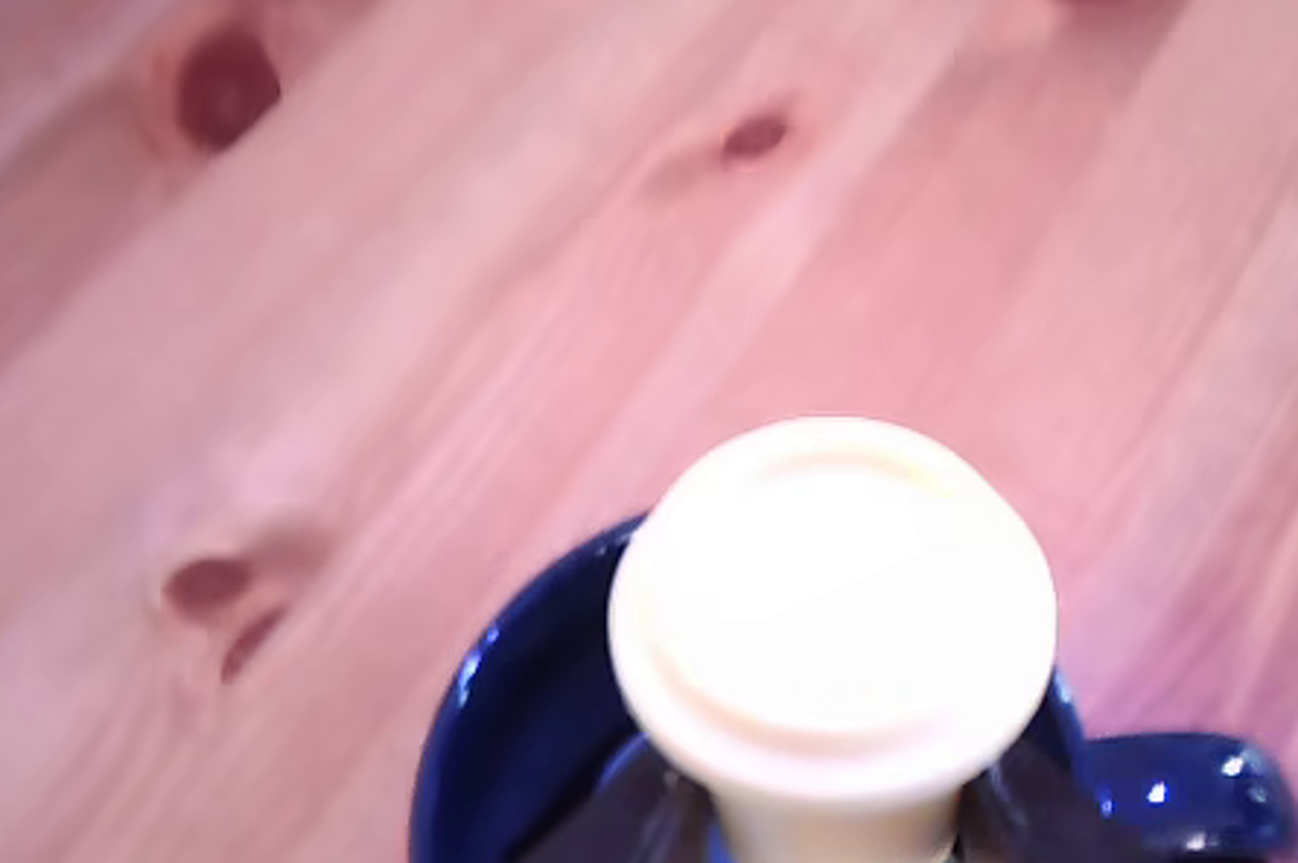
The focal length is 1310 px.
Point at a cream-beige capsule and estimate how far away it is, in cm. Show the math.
Location: (832, 628)
Endpoints: (633, 537), (993, 758)
Span in pixels = √((993 − 633)² + (758 − 537)²) = 422 px
Physical span ≈ 3.4 cm
Depth = focal length × physical span ÷ span in pixels = 1310 × 3.4 ÷ 422 = 10.6 cm
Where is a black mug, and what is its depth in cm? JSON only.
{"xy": [491, 762], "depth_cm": 17.1}
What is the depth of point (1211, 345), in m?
0.303
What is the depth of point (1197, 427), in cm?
29.2
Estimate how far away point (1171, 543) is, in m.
0.279
